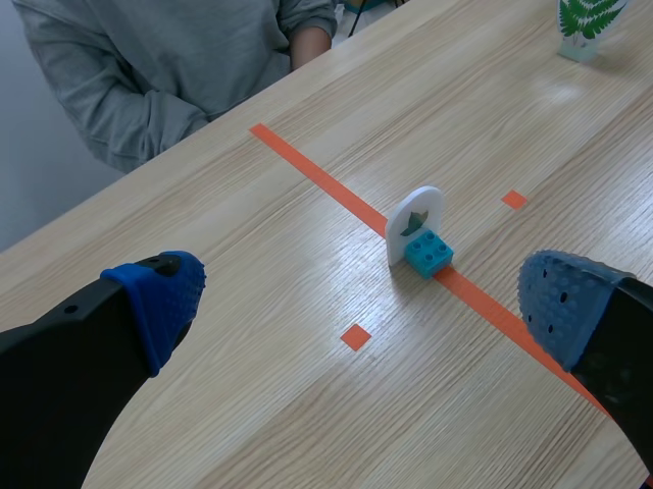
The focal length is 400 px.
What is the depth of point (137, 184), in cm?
52.9
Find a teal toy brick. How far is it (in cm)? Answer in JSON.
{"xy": [429, 252], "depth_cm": 36.7}
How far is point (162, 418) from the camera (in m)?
0.345
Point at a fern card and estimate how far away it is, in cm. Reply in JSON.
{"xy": [587, 18], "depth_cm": 48.4}
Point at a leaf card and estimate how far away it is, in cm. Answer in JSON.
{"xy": [417, 216], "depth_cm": 34.9}
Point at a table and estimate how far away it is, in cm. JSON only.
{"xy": [236, 409], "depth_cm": 33.8}
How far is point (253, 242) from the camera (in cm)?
43.8
